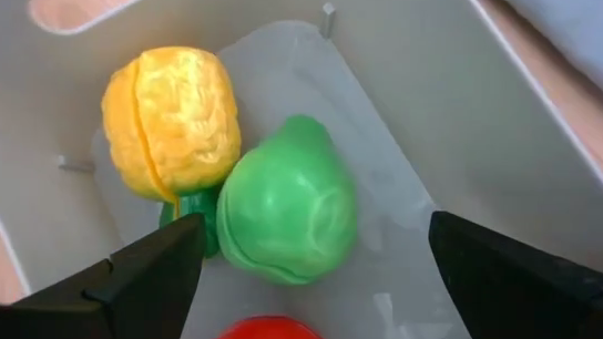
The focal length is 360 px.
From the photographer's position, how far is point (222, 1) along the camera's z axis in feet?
0.43

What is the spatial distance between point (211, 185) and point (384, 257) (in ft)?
0.25

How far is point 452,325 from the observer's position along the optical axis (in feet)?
0.48

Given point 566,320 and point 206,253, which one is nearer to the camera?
point 566,320

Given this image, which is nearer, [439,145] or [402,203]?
[439,145]

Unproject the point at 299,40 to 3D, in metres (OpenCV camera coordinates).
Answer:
(-0.001, -0.058, 0.160)

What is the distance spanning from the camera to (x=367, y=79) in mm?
147

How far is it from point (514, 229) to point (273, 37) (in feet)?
0.40

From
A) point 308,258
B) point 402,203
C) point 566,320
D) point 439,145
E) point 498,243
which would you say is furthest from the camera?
point 402,203

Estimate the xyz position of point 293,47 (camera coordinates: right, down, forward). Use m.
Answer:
(-0.004, -0.055, 0.160)

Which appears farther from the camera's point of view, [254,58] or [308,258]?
[254,58]

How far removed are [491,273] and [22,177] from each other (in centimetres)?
14.4

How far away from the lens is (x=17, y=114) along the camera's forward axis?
0.376ft

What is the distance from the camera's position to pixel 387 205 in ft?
0.50

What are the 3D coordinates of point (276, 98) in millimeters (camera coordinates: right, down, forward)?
(-11, -31, 157)

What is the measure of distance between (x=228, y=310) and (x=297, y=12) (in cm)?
12.8

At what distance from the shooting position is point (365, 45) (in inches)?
5.37

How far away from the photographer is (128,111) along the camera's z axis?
0.11 m

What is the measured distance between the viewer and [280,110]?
157 mm

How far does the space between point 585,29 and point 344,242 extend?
0.451 feet

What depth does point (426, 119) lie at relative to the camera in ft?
0.42

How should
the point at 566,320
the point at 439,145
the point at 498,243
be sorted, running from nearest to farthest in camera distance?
1. the point at 566,320
2. the point at 498,243
3. the point at 439,145

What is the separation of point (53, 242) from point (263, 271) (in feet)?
0.23
